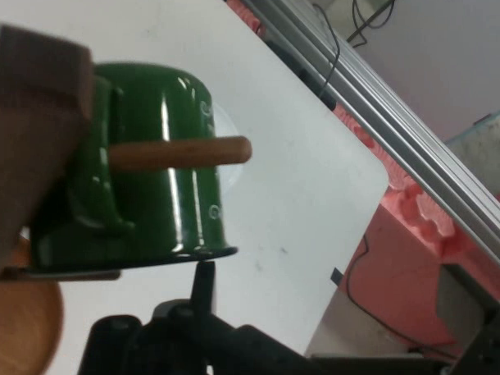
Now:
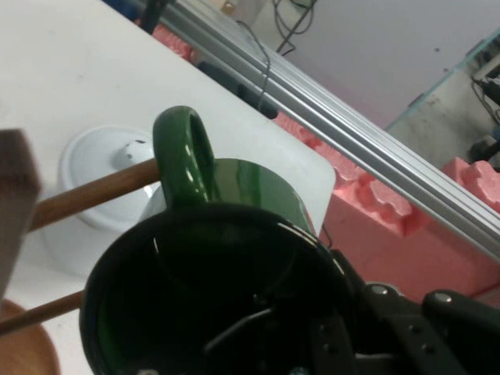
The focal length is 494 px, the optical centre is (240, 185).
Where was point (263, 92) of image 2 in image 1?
[326, 82]
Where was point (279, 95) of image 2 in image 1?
[342, 88]
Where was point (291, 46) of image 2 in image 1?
[363, 39]
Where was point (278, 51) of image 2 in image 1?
[348, 40]
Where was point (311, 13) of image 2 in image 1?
[390, 8]
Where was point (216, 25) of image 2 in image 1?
[291, 4]
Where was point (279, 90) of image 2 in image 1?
[343, 83]
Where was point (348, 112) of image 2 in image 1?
[411, 118]
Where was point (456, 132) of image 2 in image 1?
out of view
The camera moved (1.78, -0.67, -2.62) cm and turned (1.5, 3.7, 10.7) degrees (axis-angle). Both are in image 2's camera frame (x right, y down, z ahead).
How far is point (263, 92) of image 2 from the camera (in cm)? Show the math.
Same point in image 1: (326, 82)
Lens distortion: small
With the camera's turn undone = (326, 82) rotated by (-1.5, -3.7, -10.7) degrees = (274, 85)
Disparity in x = 274 - 263 = 11 px
Pixels from centre = 274 - 240 = 34 px
Depth = (focal length * move right - pixels from centre * move ahead) / disparity = (494 * 1.78 - 34 * (-2.62)) / 11 = (879.32 - (-89.08)) / 11 = 968.4 / 11 = 88.0 cm
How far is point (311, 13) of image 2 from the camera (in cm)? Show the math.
Same point in image 1: (390, 8)
Lens distortion: small
With the camera's turn undone = (390, 8) rotated by (-1.5, -3.7, -10.7) degrees = (322, 4)
Disparity in x = 322 - 311 = 11 px
Pixels from centre = 322 - 240 = 82 px
Depth = (focal length * move right - pixels from centre * move ahead) / disparity = (494 * 1.78 - 82 * (-2.62)) / 11 = (879.32 - (-214.84)) / 11 = 1094.16 / 11 = 99.5 cm
